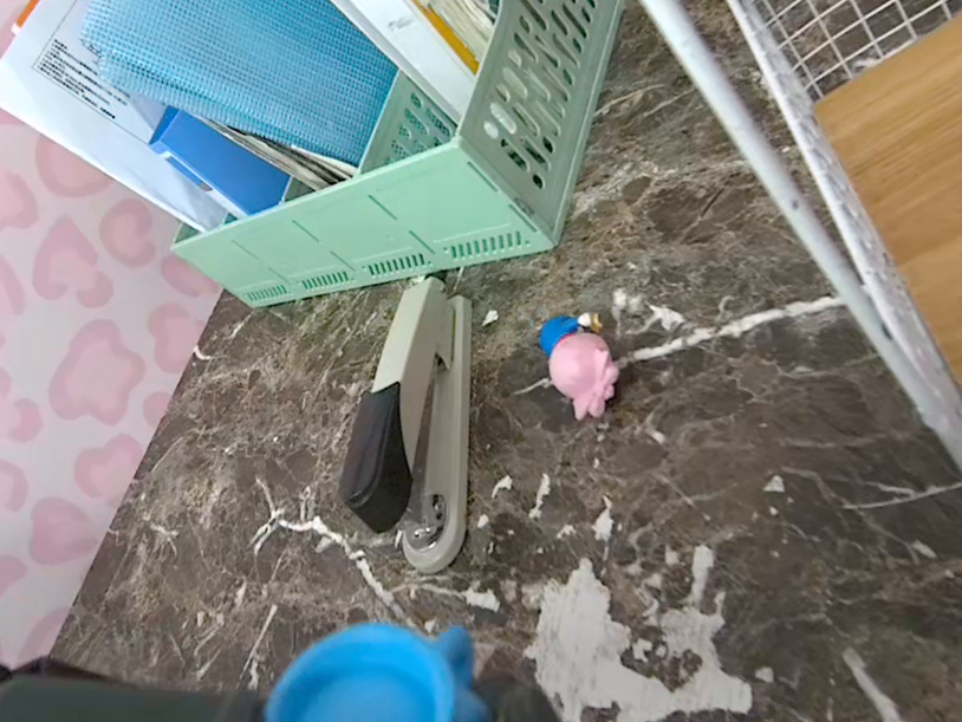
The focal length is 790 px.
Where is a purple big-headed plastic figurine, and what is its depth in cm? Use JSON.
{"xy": [583, 368], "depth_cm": 35.7}
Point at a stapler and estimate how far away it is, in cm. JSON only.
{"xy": [402, 462], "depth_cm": 37.8}
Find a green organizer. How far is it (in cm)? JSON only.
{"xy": [448, 196], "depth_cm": 43.9}
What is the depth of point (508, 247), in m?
0.460
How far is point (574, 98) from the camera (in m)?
0.476
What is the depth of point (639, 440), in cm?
34.4
